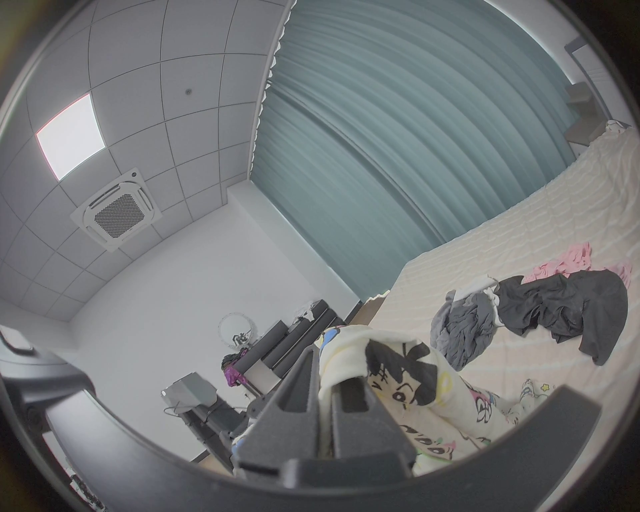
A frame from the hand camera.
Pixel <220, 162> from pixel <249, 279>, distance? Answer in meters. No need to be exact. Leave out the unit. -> 1.8
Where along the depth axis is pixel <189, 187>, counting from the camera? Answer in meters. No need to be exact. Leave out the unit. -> 2.0
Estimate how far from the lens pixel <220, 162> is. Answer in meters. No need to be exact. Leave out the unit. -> 2.1
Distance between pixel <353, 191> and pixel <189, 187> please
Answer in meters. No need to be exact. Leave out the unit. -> 2.2
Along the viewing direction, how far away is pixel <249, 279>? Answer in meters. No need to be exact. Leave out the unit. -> 2.5
